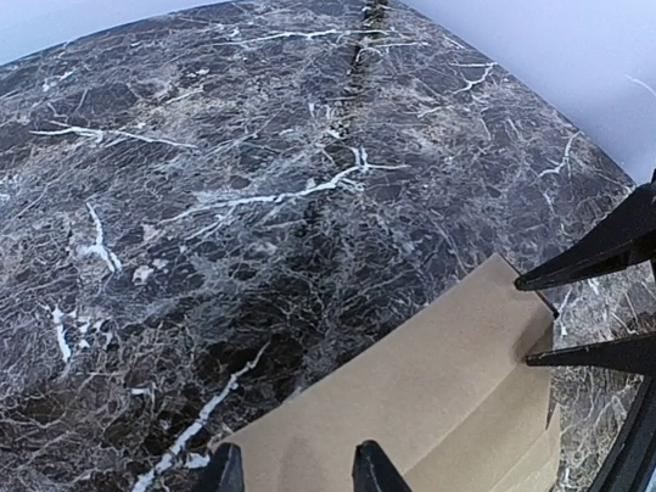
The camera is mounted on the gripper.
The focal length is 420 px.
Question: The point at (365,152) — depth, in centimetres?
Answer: 38.7

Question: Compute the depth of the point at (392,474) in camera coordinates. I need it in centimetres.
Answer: 7.6

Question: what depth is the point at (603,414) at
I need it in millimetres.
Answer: 277

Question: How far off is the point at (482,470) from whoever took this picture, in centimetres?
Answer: 18.6

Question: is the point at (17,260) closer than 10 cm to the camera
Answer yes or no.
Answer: no

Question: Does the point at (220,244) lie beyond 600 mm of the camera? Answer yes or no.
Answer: no

